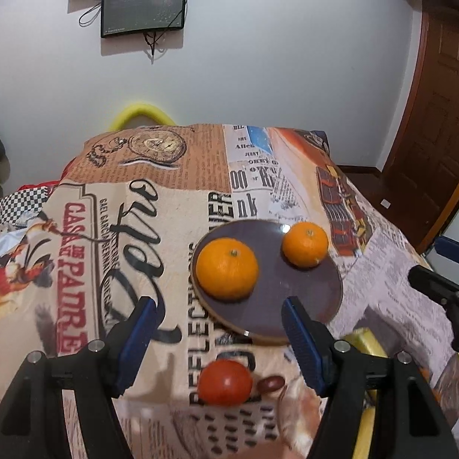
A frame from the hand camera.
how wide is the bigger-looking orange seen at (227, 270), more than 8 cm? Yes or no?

No

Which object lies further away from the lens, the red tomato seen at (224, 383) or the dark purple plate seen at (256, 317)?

My answer is the dark purple plate.

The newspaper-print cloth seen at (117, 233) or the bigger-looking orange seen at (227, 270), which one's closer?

The bigger-looking orange is in front.

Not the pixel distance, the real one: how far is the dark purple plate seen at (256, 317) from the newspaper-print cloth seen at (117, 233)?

Close to 21.4 cm.

